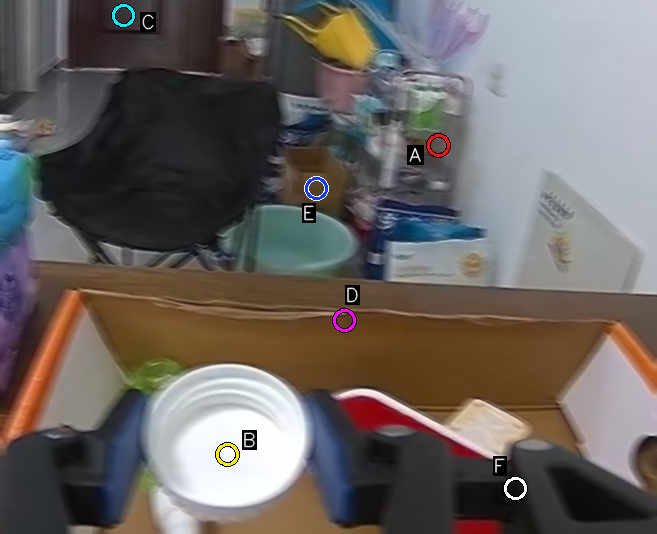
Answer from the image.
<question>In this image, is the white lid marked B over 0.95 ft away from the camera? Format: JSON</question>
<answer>{"value": false}</answer>
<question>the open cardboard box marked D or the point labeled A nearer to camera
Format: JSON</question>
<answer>{"value": "open cardboard box marked D"}</answer>
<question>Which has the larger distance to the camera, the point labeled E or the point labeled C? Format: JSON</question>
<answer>{"value": "point labeled C"}</answer>
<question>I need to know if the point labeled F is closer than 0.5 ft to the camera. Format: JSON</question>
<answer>{"value": true}</answer>
